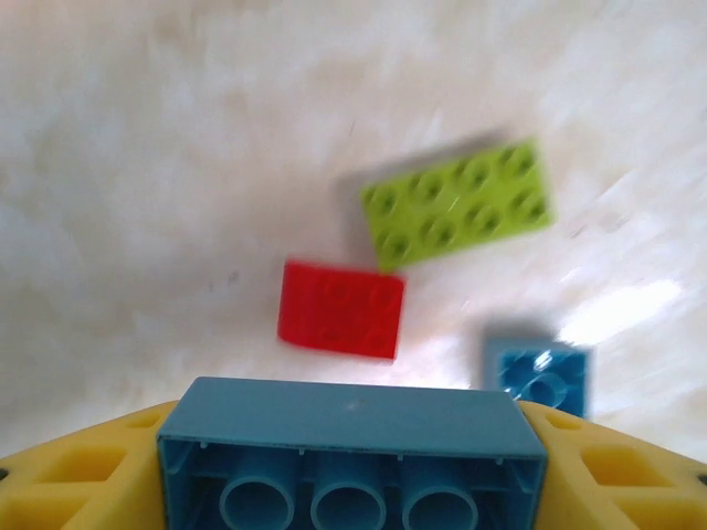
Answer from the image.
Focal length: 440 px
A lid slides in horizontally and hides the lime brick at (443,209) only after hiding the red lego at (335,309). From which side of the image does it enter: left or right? Left
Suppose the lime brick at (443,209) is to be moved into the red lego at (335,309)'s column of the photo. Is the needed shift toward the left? Yes
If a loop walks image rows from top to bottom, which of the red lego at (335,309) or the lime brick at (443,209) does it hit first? The lime brick
